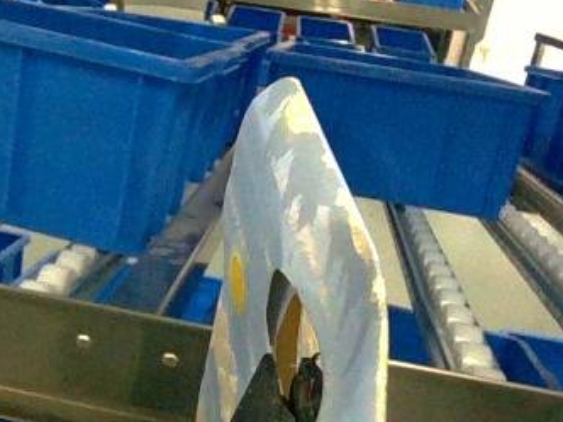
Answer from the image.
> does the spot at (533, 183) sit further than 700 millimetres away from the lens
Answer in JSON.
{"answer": true}
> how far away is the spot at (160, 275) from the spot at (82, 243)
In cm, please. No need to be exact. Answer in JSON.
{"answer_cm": 11}
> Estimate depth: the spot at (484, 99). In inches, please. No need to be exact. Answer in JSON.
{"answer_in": 34}
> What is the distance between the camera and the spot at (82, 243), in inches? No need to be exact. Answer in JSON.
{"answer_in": 23}
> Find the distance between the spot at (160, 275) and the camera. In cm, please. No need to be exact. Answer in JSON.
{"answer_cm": 50}
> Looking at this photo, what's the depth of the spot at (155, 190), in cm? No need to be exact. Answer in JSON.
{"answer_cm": 56}
